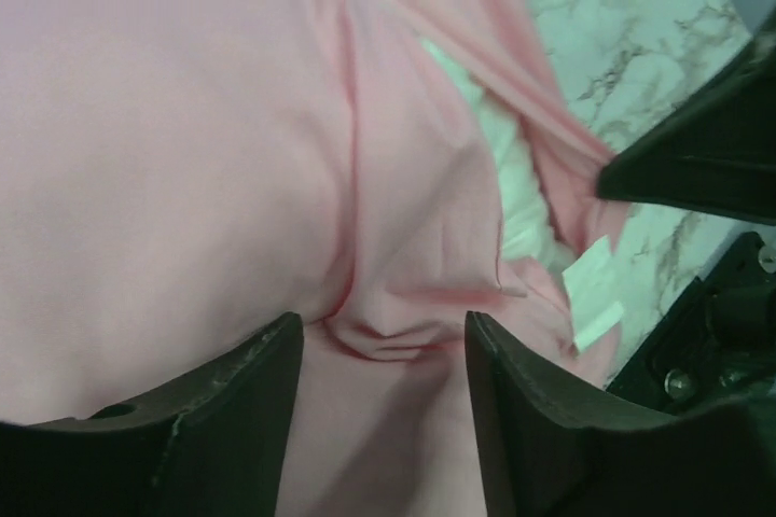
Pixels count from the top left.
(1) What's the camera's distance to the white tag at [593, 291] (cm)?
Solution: I'd estimate 22.5 centimetres.
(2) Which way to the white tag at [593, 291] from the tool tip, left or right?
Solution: Right for the white tag at [593, 291].
